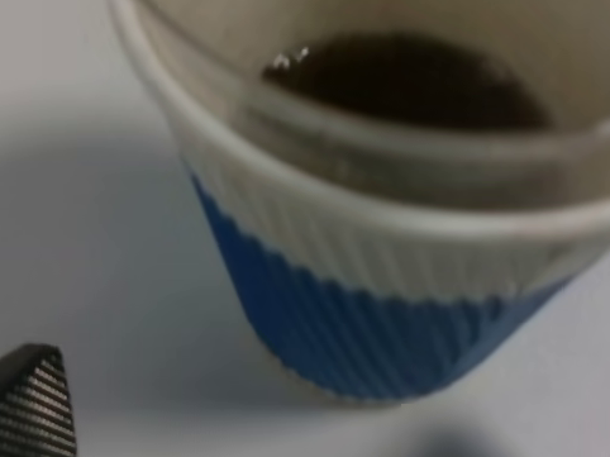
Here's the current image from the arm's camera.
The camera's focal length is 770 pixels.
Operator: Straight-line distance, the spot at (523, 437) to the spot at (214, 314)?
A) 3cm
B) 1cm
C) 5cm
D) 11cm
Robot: C
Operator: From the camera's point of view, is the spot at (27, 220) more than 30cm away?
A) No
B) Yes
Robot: A
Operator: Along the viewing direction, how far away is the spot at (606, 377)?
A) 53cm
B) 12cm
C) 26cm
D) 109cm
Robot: B
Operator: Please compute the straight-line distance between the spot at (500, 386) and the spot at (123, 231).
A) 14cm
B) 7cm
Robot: B
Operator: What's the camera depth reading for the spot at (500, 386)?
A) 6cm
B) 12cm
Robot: B
